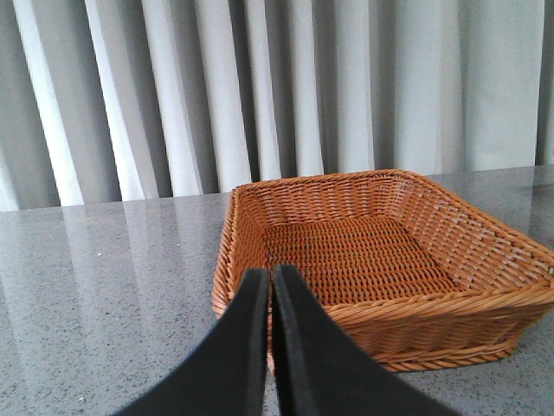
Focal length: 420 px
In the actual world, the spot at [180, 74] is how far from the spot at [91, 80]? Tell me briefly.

Best guess: 16.4 cm.

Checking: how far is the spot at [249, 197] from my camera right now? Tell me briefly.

The spot at [249, 197] sits about 54.5 cm away.

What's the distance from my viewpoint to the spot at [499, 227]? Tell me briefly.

35.8 cm or so.

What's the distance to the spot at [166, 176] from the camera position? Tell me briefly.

Roughly 79.2 cm from the viewpoint.

